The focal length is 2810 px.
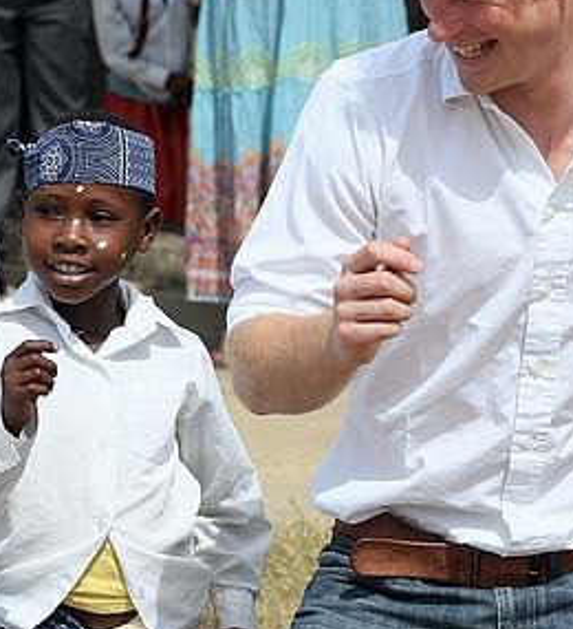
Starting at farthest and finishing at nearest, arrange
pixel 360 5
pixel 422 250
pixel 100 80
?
pixel 100 80 > pixel 360 5 > pixel 422 250

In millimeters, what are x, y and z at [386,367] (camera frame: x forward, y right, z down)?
(4398, 157, 83)

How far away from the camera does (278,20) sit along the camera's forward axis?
829 centimetres

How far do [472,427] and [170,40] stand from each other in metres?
5.31

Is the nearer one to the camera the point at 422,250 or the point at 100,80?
the point at 422,250

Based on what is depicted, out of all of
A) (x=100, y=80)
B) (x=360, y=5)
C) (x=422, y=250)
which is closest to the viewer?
(x=422, y=250)

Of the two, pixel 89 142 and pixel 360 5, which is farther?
pixel 360 5

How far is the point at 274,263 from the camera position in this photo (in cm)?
433

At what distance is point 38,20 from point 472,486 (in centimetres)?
568

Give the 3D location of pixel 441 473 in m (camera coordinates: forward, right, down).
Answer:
(4.35, 0.24, 0.25)

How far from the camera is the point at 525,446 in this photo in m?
4.33

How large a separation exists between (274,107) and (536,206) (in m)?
4.05

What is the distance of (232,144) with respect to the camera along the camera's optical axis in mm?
8429

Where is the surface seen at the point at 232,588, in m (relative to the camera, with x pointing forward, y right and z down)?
(4.59, -0.09, 0.45)

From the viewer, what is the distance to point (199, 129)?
8489 millimetres

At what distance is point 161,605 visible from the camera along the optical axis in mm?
4501

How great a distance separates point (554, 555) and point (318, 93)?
0.81 meters

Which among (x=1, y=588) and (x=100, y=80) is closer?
(x=1, y=588)

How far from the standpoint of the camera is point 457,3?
4251 millimetres

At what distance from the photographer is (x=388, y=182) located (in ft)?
14.3

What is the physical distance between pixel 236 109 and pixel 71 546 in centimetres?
407

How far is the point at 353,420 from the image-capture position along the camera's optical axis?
14.6 feet

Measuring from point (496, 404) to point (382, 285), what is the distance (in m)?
0.49
